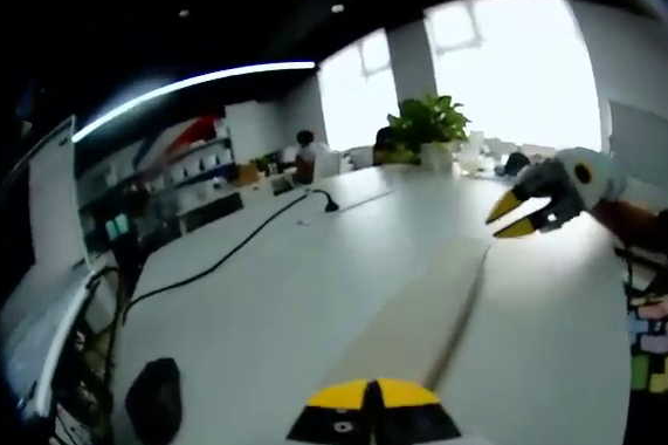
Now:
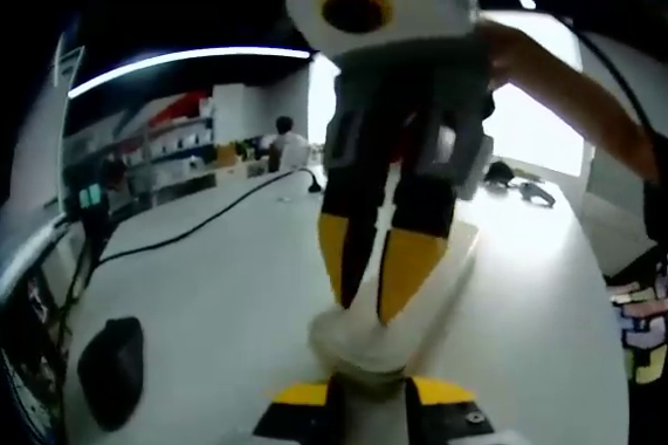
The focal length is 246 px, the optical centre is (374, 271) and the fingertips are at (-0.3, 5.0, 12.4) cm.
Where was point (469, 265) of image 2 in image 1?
[483, 270]
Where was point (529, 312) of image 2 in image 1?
[541, 316]
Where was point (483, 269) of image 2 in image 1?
[497, 274]
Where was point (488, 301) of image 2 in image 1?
[502, 307]
